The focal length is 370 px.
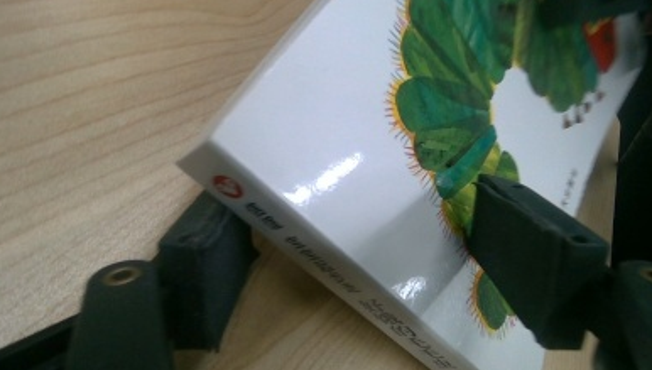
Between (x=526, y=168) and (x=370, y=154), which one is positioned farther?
(x=526, y=168)

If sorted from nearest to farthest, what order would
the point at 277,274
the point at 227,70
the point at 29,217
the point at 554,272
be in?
the point at 554,272 → the point at 29,217 → the point at 277,274 → the point at 227,70

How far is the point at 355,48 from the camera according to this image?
82 millimetres

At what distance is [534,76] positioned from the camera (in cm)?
12.7

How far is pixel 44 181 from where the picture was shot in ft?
0.300

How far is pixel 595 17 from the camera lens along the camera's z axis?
0.401ft

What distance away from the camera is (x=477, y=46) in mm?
105

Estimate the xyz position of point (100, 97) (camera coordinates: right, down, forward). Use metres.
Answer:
(-0.068, -0.027, 0.109)

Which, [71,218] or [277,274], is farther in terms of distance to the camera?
[277,274]

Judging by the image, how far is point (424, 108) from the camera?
3.63 inches

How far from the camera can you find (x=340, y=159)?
77mm

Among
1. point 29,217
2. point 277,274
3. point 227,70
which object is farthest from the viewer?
point 227,70

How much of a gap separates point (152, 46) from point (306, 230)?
9.8 cm

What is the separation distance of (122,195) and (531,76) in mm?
135

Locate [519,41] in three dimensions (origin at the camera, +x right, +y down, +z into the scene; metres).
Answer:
(0.064, -0.048, 0.120)

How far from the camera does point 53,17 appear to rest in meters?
0.113

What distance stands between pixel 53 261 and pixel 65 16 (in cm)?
8.1

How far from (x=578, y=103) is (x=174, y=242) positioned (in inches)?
6.55

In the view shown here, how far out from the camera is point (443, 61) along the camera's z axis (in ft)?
0.320

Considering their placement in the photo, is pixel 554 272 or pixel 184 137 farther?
pixel 184 137

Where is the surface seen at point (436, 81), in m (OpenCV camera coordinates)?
(0.029, -0.027, 0.096)
